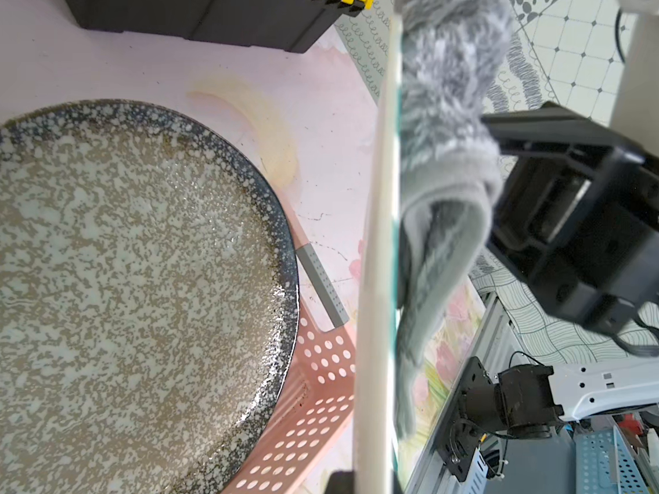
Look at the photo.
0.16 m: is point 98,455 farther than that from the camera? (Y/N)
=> Y
